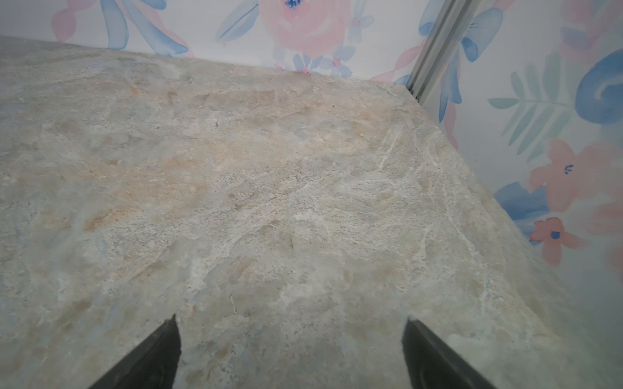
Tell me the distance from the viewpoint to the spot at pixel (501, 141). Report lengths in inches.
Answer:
Maybe 13.5 in.
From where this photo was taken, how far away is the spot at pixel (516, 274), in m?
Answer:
Around 0.219 m.
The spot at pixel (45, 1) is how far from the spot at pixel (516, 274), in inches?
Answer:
Best guess: 25.3 in.
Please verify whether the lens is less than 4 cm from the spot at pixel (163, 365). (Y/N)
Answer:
N
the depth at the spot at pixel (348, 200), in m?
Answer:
The spot at pixel (348, 200) sits about 0.232 m away.
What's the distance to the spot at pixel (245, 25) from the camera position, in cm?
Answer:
Close to 37.7 cm.
